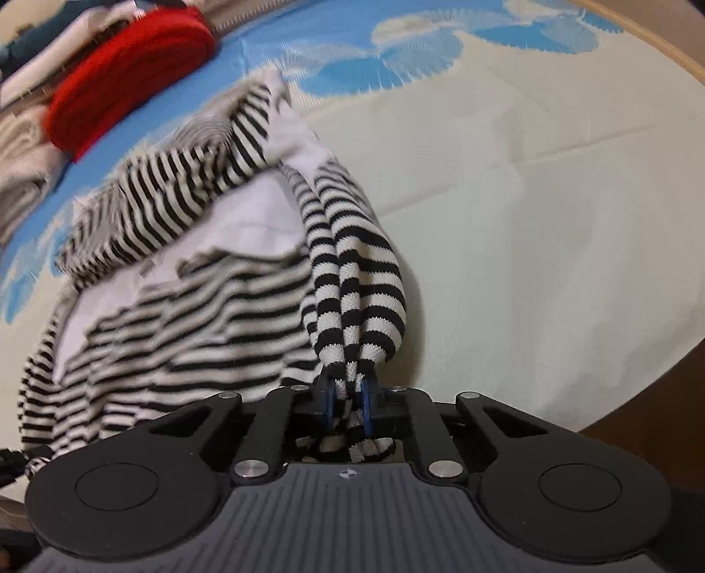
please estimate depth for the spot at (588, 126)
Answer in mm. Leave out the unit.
249
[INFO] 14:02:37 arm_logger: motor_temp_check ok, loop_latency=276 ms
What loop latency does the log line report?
The log line reports a loop latency of 276 ms.
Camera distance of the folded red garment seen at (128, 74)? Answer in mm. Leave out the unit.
597
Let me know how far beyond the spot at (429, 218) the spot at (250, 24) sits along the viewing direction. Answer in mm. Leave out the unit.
501
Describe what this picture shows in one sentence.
A black gripper is holding part of a black-and-white striped piece of clothing on a pale surface with a blue pattern, with other folded fabrics at the upper left.
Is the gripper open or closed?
Closed on the fabric.
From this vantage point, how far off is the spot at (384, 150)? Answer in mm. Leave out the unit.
303
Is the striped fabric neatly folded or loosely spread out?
It is loosely spread out and rumpled, with one part bunched up in the gripper.
